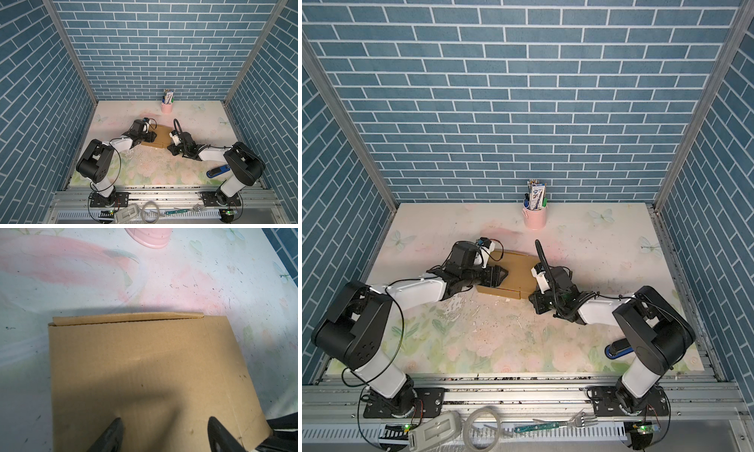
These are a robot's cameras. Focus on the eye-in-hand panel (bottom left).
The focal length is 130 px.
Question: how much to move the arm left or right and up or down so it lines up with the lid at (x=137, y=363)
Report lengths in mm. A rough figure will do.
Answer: Left: 23 mm, then up: 27 mm.

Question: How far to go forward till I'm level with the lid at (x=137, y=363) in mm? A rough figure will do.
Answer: 35 mm.

